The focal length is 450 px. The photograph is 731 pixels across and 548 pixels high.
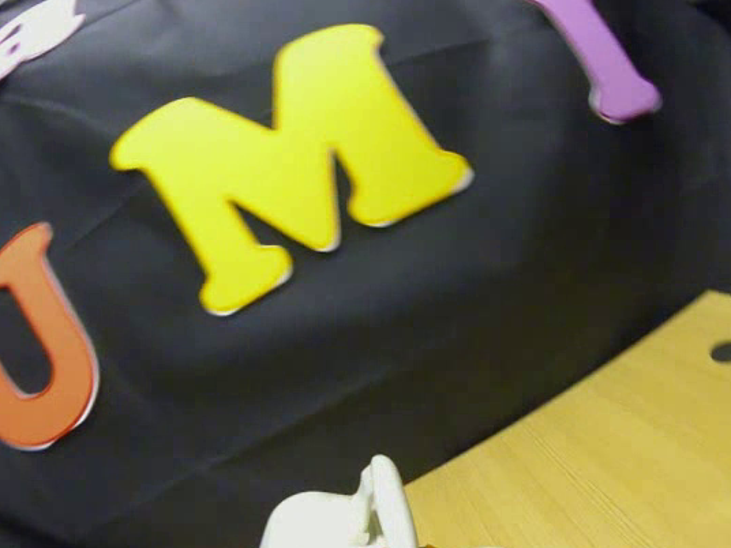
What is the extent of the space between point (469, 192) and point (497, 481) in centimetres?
40.6

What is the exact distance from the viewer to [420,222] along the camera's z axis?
0.521 metres

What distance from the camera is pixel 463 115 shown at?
52.8 cm

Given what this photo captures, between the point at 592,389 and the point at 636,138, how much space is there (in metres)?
0.447

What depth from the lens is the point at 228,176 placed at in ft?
1.607

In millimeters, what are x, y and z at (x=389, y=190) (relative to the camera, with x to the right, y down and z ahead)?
(27, -116, 513)

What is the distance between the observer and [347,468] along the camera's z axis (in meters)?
0.513

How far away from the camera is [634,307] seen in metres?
0.561

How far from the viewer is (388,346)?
0.521 metres

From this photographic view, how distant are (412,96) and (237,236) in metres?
0.293

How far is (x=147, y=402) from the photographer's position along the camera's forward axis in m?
0.484

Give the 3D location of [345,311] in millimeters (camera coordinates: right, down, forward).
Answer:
(-24, 50, 513)

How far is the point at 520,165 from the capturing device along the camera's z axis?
21.13 inches

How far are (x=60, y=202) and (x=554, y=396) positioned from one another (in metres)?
0.746

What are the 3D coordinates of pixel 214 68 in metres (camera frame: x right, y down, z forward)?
(-0.199, -0.315, 0.485)

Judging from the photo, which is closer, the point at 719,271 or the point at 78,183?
the point at 78,183

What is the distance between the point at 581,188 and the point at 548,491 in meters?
0.454

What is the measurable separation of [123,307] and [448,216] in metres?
0.418

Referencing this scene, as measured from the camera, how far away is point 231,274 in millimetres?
491
